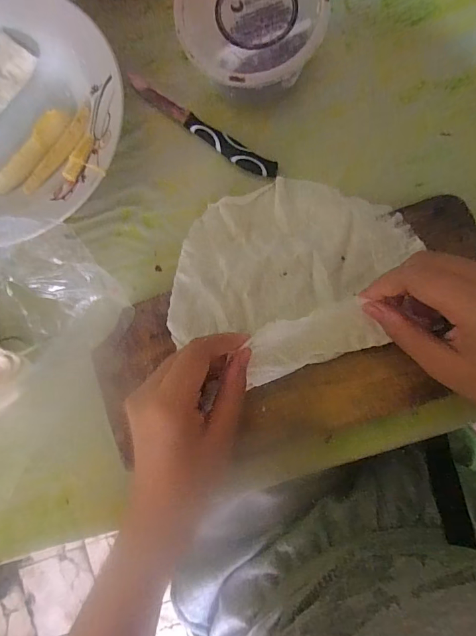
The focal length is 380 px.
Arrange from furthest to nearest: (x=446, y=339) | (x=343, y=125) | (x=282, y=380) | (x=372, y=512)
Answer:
1. (x=372, y=512)
2. (x=343, y=125)
3. (x=282, y=380)
4. (x=446, y=339)

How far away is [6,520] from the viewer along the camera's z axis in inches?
11.83

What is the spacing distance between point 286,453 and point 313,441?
0.02m

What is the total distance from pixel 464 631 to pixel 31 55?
48.8 centimetres

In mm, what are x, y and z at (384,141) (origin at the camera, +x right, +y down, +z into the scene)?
(116, -139, 299)

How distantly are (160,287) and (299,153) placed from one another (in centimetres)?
15.7

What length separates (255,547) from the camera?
389 mm

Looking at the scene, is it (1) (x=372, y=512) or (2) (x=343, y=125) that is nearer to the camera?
(2) (x=343, y=125)

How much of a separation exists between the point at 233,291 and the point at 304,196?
97 millimetres

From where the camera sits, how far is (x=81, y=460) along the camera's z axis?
300 millimetres

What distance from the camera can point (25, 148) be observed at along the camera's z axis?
309 millimetres

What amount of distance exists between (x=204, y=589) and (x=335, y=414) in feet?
0.91

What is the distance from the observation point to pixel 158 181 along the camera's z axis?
317 mm

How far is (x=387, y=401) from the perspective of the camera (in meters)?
0.27

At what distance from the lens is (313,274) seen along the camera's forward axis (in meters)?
0.28

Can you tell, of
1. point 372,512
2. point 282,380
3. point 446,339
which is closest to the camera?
point 446,339

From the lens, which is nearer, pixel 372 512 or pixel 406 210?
pixel 406 210

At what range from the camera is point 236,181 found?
0.31 m

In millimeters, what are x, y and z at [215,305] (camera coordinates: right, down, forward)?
(-17, -9, 281)

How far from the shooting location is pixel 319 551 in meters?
0.35

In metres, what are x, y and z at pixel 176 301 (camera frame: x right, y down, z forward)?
(-0.046, -0.013, 0.286)

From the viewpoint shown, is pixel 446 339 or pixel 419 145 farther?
pixel 419 145

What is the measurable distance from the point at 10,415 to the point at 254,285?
0.22 metres
